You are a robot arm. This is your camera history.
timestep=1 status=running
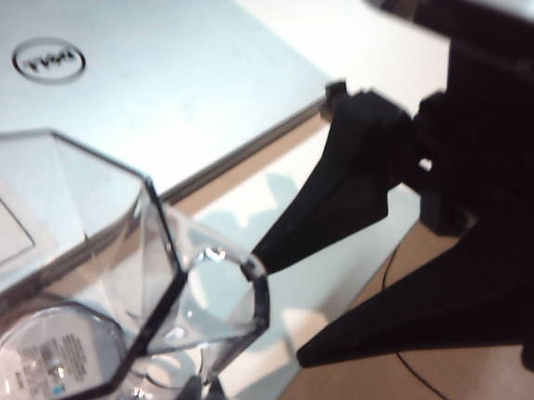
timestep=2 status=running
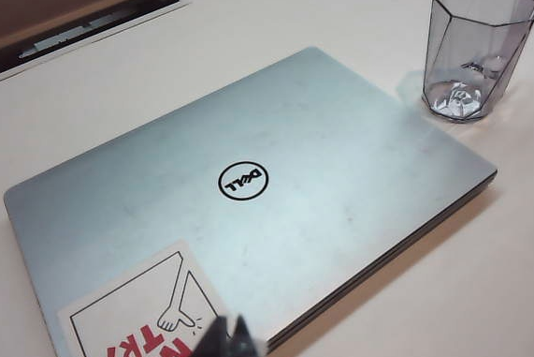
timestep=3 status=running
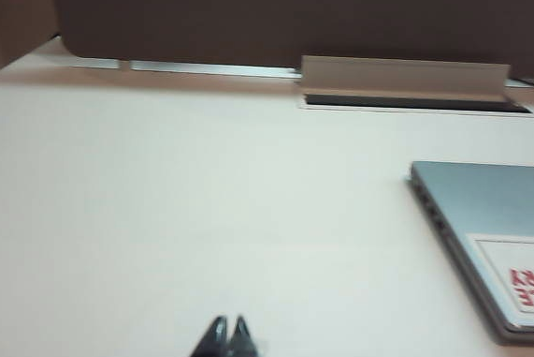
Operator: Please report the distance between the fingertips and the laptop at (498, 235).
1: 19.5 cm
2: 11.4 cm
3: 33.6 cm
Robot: 3
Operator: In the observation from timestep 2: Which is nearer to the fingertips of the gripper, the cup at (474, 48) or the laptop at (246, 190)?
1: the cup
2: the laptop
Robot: 2
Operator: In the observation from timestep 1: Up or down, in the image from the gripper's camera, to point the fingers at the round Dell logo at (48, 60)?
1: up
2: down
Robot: 1
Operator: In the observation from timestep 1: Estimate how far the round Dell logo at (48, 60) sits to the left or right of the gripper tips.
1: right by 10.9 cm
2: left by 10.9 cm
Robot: 2
